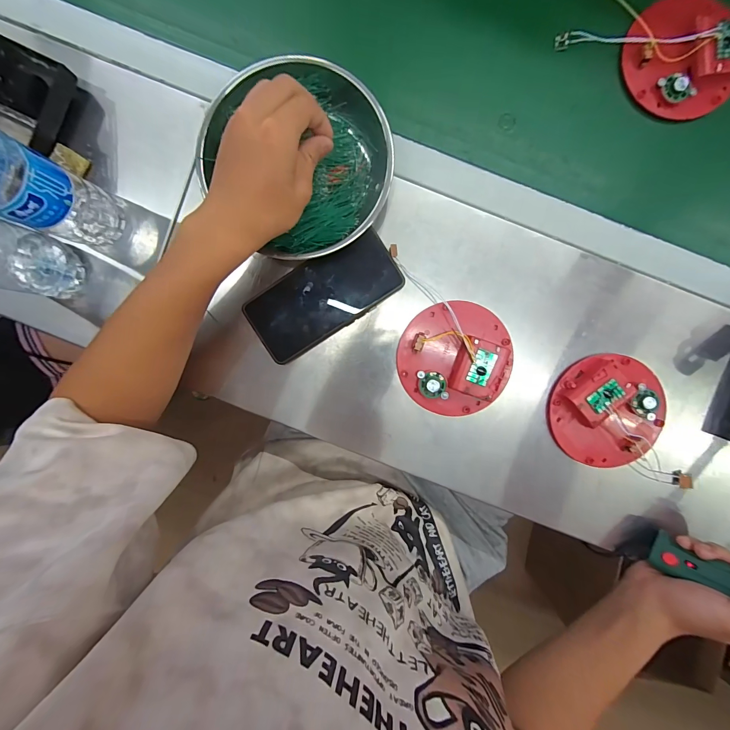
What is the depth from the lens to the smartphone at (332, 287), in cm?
36.4
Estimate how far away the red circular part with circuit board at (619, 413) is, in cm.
36.1
